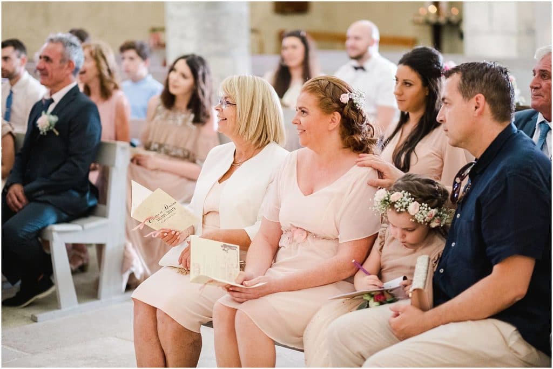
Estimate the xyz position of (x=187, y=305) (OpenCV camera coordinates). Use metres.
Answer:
(-0.36, 0.49, 3.04)

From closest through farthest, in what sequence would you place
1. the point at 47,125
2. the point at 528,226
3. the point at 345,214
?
the point at 528,226
the point at 345,214
the point at 47,125

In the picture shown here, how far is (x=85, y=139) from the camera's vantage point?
15.9ft

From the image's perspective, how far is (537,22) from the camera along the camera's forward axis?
689 cm

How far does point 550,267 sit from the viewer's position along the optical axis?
7.68 ft

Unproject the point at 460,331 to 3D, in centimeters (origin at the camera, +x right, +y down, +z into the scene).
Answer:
(57, 45, 230)

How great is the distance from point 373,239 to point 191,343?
88cm

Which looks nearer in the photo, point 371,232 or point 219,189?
point 371,232

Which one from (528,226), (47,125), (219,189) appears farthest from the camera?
(47,125)

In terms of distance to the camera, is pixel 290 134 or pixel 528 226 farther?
pixel 290 134

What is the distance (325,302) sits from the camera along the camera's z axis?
277cm

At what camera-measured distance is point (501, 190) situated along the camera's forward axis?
2307 millimetres

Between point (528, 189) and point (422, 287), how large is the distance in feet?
1.46

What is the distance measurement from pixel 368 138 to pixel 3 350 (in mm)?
2376

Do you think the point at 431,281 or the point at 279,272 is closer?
the point at 431,281

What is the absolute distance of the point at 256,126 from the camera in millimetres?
3373

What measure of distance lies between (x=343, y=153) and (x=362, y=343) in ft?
2.77

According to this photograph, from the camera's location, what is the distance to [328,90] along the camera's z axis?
297cm

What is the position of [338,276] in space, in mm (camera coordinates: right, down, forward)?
(236, 348, 2830)

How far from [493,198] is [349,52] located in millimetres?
4775

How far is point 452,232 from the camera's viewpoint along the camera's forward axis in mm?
2510

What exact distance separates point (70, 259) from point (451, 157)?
3359mm

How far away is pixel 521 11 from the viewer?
9820mm
